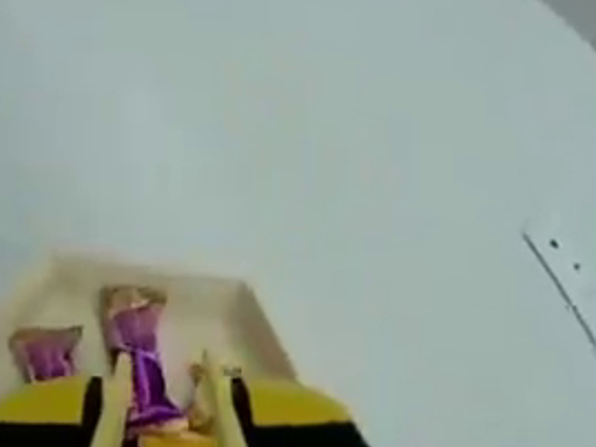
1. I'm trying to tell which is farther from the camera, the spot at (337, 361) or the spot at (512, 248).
The spot at (512, 248)
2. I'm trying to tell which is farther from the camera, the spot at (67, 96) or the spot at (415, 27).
The spot at (415, 27)
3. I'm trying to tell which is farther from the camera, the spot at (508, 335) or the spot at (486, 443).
The spot at (508, 335)
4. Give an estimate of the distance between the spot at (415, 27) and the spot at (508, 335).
0.387 metres
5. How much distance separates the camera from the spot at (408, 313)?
0.312 metres
